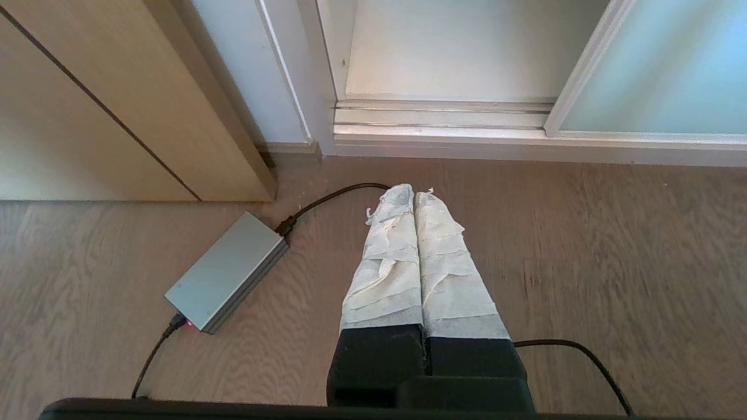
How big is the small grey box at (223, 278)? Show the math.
Actual span ≈ 20.6 cm
Edge pixels: (186, 317), (270, 229)
Span in the image = sqrt((270 - 186)^2 + (317 - 229)^2) = 122 px
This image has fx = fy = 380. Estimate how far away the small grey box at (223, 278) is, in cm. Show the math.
Depth = focal length * actual span / span in the image = 380 * 20.6 / 122 = 64.2 cm
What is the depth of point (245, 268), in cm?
69.0
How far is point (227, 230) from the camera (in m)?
0.722
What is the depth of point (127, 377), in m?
0.674
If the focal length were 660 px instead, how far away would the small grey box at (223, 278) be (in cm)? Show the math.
Depth = focal length * actual span / span in the image = 660 * 20.6 / 122 = 111.4 cm
